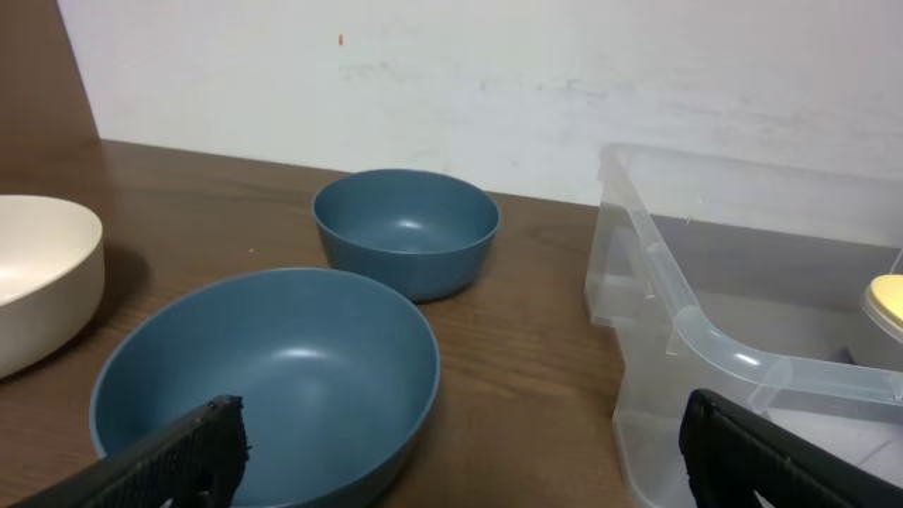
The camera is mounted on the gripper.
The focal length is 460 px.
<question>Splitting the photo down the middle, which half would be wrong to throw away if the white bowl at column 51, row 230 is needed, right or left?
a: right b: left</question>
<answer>b</answer>
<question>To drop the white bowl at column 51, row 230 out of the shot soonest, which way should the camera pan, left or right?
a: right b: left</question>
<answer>a</answer>
